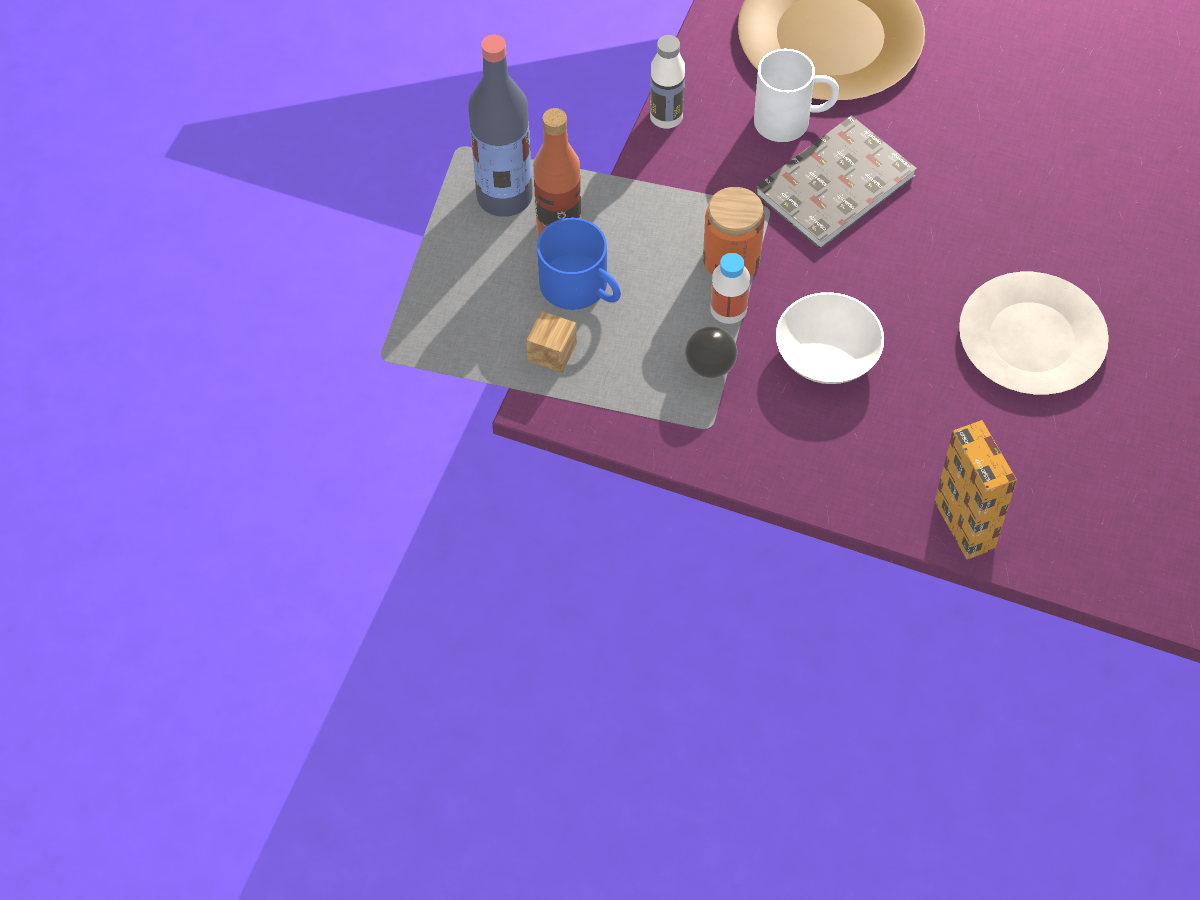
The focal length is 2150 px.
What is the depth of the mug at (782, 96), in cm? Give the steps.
Real size ≈ 11.1 cm
Edge pixels: (754, 124), (813, 66)
Size in pixels = sqrt((813 - 754)^2 + (124 - 66)^2) = 83 px
Depth = focal length * real size / size in pixels = 2150 * 11.1 / 83 = 287.5 cm
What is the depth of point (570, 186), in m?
2.759
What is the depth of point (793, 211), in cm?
286.8
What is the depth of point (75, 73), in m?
4.168
